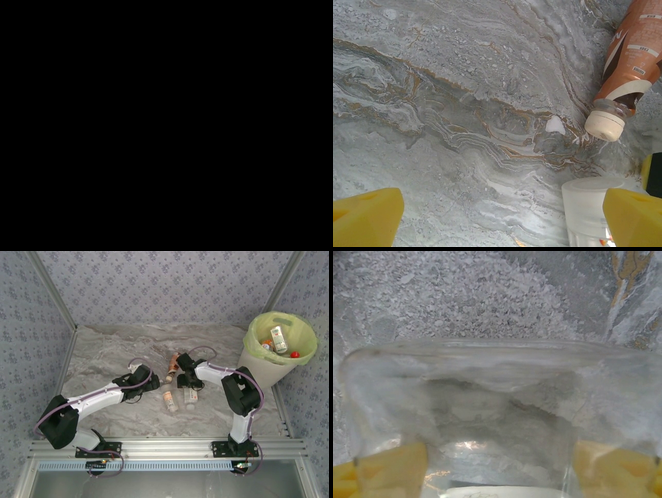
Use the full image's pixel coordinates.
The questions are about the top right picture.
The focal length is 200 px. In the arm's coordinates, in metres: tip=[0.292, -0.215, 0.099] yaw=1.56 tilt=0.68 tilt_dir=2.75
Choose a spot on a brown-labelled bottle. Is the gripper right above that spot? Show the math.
Brown-labelled bottle: pixel (633, 51)
Going straight down, the gripper lands at: (475, 181)
Error right in the picture: about 0.133 m
Error up in the picture: about 0.113 m
Picture right, in the arm's axes = (cos(yaw), sin(yaw)) = (cos(1.56), sin(1.56)) = (0.011, 1.000)
Picture up, in the arm's axes = (-sin(yaw), cos(yaw)) = (-1.000, 0.011)
Move = error right * picture right + error up * picture up = 0.133 * (0.011, 1.000) + 0.113 * (-1.000, 0.011) = (-0.112, 0.134) m
Goal = tip + move = (0.292, -0.215) + (-0.112, 0.134) = (0.180, -0.081) m
Length of the move = sqrt((-0.112)^2 + 0.134^2) = 0.175 m
Lined up (within 0.02 m)? 0.175 >= 0.02, so no
